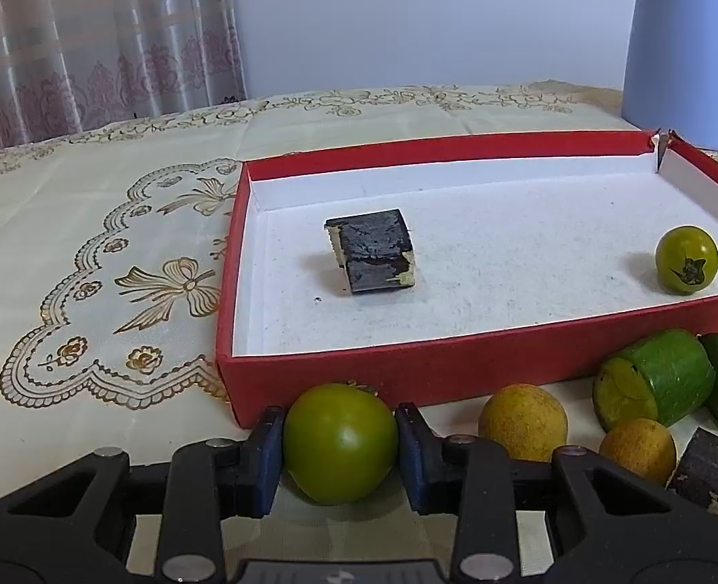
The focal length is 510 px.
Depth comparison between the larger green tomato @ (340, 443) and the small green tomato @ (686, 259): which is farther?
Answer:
the small green tomato
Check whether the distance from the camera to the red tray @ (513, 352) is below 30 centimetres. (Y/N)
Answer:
Y
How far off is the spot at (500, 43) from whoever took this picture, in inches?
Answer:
approximately 40.7 inches
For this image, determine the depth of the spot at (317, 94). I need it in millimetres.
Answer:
approximately 574 millimetres
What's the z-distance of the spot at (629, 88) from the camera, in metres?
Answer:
approximately 0.466 metres
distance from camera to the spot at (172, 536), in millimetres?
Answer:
approximately 65 millimetres
